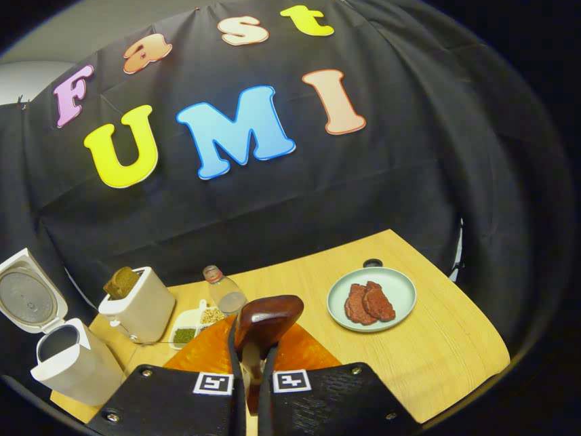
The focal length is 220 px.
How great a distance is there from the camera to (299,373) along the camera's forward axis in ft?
0.222

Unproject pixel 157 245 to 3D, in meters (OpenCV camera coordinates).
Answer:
(-0.506, 0.123, 0.725)

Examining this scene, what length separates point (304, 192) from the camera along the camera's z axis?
0.761 metres

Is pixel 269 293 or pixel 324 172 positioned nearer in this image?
pixel 269 293

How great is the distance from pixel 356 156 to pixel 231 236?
56.3 cm

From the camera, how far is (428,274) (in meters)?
0.454

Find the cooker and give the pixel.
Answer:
(76, 361)

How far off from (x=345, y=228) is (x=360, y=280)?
34.0cm

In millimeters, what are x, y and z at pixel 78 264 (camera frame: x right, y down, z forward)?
(-960, 246, 626)

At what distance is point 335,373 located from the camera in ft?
0.218

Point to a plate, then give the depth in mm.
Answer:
(397, 282), 455 mm

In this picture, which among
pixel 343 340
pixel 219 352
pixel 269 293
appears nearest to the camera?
pixel 219 352

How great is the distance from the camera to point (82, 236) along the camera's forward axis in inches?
24.47

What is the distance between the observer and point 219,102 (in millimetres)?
638

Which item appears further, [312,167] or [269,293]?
[312,167]

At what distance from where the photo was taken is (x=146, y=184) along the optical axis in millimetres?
659

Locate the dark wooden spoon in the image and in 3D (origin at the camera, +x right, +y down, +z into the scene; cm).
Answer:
(268, 319), at (-0.8, 4.9, 8.4)

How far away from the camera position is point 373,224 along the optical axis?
2.718ft

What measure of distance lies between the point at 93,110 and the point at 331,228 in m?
1.128

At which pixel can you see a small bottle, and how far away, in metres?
(224,290), 0.375 metres

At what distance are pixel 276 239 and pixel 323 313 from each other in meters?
0.396
